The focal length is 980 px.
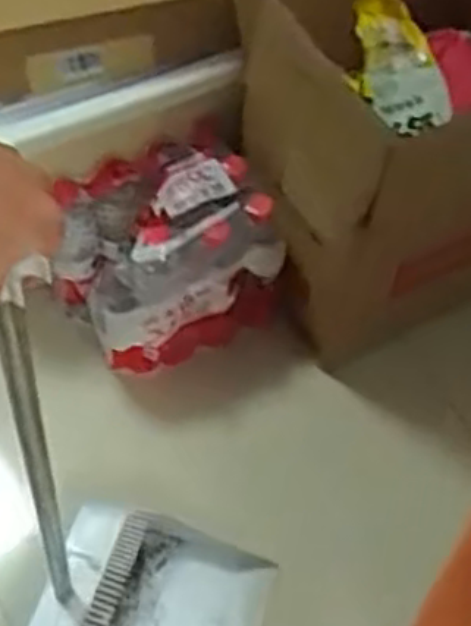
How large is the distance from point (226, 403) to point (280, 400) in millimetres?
70

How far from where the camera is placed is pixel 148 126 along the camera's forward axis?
112.1cm

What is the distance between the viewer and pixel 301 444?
4.006ft

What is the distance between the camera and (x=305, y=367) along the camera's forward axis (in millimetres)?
1257

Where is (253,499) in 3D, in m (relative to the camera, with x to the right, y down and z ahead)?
(0.022, 0.231, 1.203)

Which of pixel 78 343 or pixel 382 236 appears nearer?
pixel 382 236

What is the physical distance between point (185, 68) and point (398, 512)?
0.57 metres

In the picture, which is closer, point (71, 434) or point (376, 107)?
point (376, 107)

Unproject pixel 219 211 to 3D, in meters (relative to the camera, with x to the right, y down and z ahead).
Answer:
(-0.019, -0.116, 1.133)

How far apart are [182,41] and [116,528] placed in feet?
1.77

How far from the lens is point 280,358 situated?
1268 mm

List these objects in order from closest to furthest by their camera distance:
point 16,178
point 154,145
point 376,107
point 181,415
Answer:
point 16,178 → point 376,107 → point 154,145 → point 181,415

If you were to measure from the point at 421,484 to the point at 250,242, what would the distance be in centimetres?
35.6

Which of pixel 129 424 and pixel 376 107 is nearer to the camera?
pixel 376 107

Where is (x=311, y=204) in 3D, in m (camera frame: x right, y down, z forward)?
(0.083, -0.118, 1.077)

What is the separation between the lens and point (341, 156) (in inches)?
41.20

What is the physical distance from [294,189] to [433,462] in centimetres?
37.3

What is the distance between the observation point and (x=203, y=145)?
3.733ft

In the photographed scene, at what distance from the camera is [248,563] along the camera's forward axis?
1.11m

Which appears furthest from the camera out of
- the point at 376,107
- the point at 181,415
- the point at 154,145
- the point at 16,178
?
the point at 181,415

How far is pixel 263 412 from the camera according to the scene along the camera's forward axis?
4.066ft

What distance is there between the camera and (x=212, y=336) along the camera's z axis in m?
1.27

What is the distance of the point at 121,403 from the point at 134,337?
13.3 centimetres
